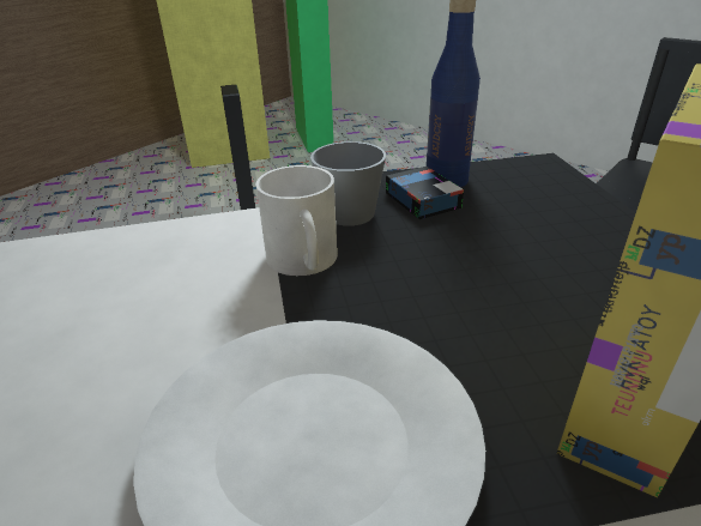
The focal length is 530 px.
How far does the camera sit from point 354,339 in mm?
454

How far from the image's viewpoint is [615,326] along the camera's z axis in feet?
0.984

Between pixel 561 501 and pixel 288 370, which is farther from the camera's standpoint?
pixel 288 370

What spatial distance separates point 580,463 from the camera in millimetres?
362

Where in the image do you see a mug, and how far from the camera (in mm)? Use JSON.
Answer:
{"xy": [292, 217], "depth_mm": 525}

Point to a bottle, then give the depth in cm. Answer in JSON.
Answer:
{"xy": [454, 96], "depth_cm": 66.3}

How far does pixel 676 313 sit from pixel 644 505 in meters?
0.144

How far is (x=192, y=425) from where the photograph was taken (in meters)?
0.384

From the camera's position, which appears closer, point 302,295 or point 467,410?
point 467,410

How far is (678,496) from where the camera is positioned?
34.2 cm

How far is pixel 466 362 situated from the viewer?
44.9 cm

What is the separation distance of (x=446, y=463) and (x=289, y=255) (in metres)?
0.276

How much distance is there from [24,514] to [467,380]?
33.4cm

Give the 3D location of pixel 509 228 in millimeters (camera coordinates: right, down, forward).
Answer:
(190, -41, 638)

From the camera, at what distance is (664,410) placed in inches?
12.13

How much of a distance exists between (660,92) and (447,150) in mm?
1422

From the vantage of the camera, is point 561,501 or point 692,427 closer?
point 692,427

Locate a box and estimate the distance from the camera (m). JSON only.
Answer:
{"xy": [696, 266], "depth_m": 0.262}

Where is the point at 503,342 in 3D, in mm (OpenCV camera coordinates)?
(136, 71, 470)

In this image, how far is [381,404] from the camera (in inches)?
16.01
